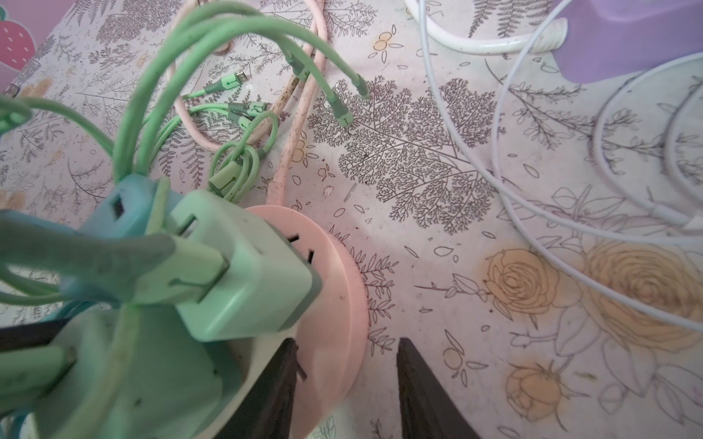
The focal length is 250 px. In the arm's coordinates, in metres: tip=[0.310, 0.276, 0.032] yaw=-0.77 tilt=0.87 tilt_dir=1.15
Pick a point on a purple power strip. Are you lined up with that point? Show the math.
Purple power strip: at (626, 35)
Going straight down, the gripper lands at: (344, 353)
Error right in the image ≈ 0.123 m
Error up in the image ≈ 0.118 m
Image right, in the arm's axes = (cos(yaw), sin(yaw)) = (cos(-0.77), sin(-0.77)) = (0.718, -0.696)
Image up, in the arm's axes = (-sin(yaw), cos(yaw)) = (0.696, 0.718)
Move = error right × image right + error up × image up = 0.123 × (0.718, -0.696) + 0.118 × (0.696, 0.718) = (0.170, -0.001) m
Target = tip + move = (0.310, 0.276) + (0.170, -0.001) = (0.480, 0.275) m
Length of the move = √(0.170² + (-0.001)²) = 0.170 m
Lined up (within 0.02 m)? 0.170 ≥ 0.02, so no
